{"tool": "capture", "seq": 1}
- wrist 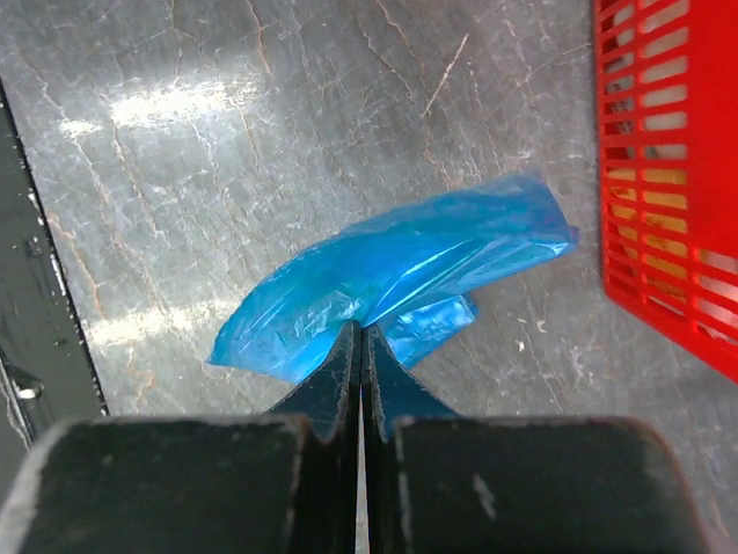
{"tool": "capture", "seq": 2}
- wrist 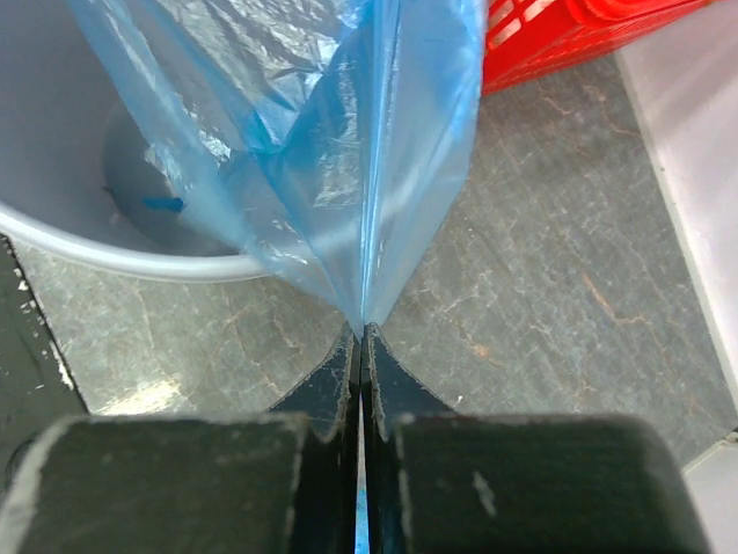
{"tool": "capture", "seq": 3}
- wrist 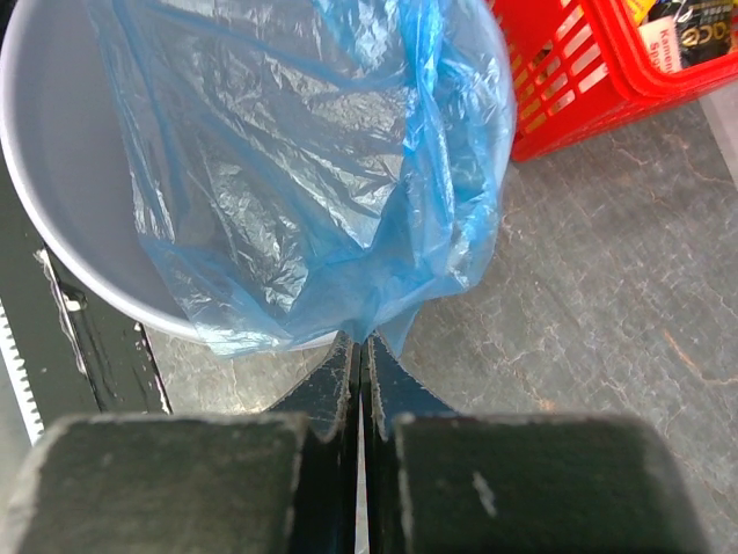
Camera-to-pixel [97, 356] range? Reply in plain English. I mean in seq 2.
The distance between the lens and pixel [97, 356] is 39.0 centimeters.
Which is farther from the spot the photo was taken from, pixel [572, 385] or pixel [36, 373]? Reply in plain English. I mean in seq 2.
In terms of distance to the camera, between pixel [572, 385] and pixel [36, 373] the larger belongs to pixel [572, 385].
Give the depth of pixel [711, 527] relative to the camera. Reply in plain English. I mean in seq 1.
The z-distance from the camera to pixel [711, 527] is 45.9 centimeters.
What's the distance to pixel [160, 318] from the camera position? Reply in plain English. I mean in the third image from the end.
Pixel [160, 318] has a depth from the camera of 35.8 centimeters.
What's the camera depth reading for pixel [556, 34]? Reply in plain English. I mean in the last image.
Relative to the camera, pixel [556, 34] sits at a depth of 35.6 centimeters.
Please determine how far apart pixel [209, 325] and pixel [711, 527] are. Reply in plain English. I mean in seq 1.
distance from pixel [209, 325] to pixel [711, 527] is roughly 53.2 centimeters
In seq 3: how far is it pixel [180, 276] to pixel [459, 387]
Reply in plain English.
distance from pixel [180, 276] to pixel [459, 387] is roughly 36.7 centimeters
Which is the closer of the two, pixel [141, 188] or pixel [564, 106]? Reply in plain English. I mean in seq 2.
Depth-wise, of pixel [141, 188] and pixel [564, 106], the nearer is pixel [141, 188].
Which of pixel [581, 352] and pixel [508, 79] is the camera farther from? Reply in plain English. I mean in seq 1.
Between pixel [581, 352] and pixel [508, 79], the object deeper in the scene is pixel [581, 352].
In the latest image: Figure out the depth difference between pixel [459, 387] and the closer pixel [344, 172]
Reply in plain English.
From the camera, pixel [459, 387] is more distant than pixel [344, 172] by 28.4 centimeters.
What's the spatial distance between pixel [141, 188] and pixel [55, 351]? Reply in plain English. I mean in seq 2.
A string stretched from pixel [141, 188] to pixel [55, 351] would measure 15.9 centimeters.
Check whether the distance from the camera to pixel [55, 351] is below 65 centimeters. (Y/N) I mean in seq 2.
Y
